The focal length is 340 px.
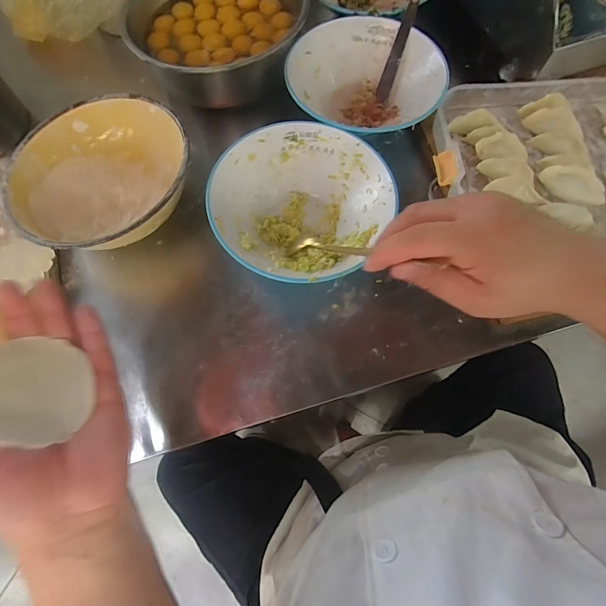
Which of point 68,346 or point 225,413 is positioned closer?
point 68,346

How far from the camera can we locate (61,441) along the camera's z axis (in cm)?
21.8

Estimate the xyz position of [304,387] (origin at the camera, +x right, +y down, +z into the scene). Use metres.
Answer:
(0.002, 0.088, 0.362)

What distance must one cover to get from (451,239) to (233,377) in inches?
10.01

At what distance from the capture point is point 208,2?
50.6cm

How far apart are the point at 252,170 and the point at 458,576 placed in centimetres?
41.4

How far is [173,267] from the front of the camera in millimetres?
410

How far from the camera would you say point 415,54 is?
1.485ft

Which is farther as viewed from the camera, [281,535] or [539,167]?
[281,535]

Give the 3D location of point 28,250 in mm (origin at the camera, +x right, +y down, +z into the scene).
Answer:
(-316, -60, 393)

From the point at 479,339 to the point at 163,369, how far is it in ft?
1.109

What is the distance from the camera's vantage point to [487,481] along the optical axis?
0.313 m

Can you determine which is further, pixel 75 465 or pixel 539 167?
pixel 539 167

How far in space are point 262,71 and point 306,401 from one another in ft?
1.452

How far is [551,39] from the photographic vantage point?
421 millimetres

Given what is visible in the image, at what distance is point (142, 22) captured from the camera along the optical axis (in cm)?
46.0

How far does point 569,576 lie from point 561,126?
447 mm

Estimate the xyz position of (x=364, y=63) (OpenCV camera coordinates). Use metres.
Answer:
(0.088, -0.341, 0.487)

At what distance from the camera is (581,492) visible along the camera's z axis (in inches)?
12.29

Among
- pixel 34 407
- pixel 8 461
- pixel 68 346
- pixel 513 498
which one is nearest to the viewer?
pixel 8 461

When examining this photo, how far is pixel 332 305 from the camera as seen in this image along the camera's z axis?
0.390m

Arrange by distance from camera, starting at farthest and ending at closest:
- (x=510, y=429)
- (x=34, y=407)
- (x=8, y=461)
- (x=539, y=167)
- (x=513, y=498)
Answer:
(x=510, y=429), (x=539, y=167), (x=513, y=498), (x=34, y=407), (x=8, y=461)

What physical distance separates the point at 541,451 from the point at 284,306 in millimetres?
429
